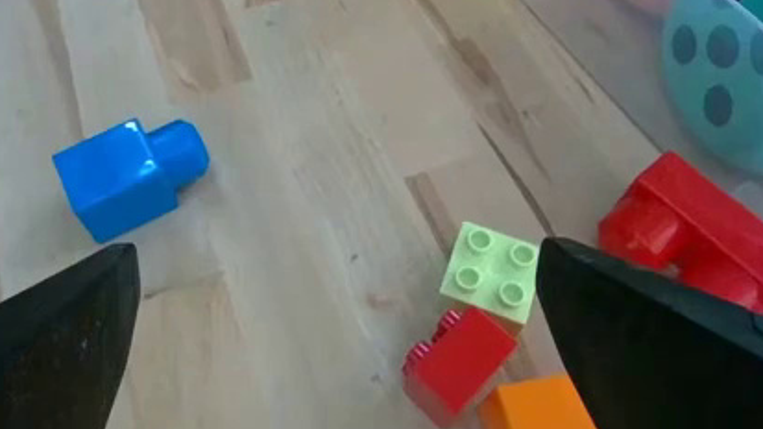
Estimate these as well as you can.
Question: Width of the blue block near (124, 169) please. (in meters) Tell me briefly.
Answer: 0.057 m, roughly.

Question: What's the depth of the light-green block near (490, 280) in this frame? (in meters) Tell me briefly.
Answer: The camera is 0.218 m from the light-green block near (490, 280).

Question: depth of the larger red block near (678, 228)
(in meters) Tell me briefly.
Answer: About 0.217 m.

